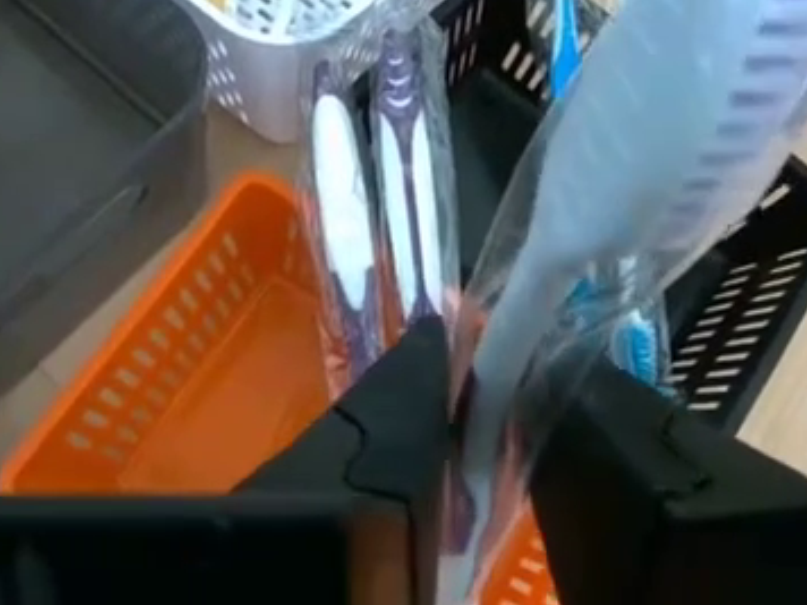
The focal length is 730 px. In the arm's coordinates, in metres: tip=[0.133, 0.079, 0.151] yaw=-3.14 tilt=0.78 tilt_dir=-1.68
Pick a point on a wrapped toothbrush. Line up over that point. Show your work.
Wrapped toothbrush: at (674, 105)
Going straight down, the gripper lands at: (475, 342)
Offset right in the picture ≈ 0.006 m
Offset up in the picture ≈ 0.006 m
Picture right, in the arm's axes = (cos(yaw), sin(yaw)) = (cos(-3.14), sin(-3.14)) = (-1.000, -0.002)
Picture up, in the arm's axes = (-sin(yaw), cos(yaw)) = (0.002, -1.000)
Move = offset right * picture right + offset up * picture up = 0.006 * (-1.000, -0.002) + 0.006 * (0.002, -1.000) = (-0.006, -0.006) m
Goal = tip + move = (0.133, 0.079) + (-0.006, -0.006) = (0.127, 0.073) m
Length of the move = sqrt((-0.006)^2 + (-0.006)^2) = 0.008 m
Lined up before moving (within 0.02 m)? 0.008 < 0.02, so yes
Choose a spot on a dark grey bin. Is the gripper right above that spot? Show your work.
Dark grey bin: at (19, 148)
Going straight down, the gripper lands at: (475, 342)
Offset right in the picture ≈ -0.140 m
Offset up in the picture ≈ 0.107 m
Picture right, in the arm's axes = (cos(yaw), sin(yaw)) = (cos(-3.14), sin(-3.14)) = (-1.000, -0.002)
Picture up, in the arm's axes = (-sin(yaw), cos(yaw)) = (0.002, -1.000)
Move = offset right * picture right + offset up * picture up = -0.140 * (-1.000, -0.002) + 0.107 * (0.002, -1.000) = (0.140, -0.107) m
Goal = tip + move = (0.133, 0.079) + (0.140, -0.107) = (0.273, -0.028) m
Length of the move = sqrt(0.140^2 + (-0.107)^2) = 0.176 m
Lined up (within 0.02 m)? 0.176 >= 0.02, so no
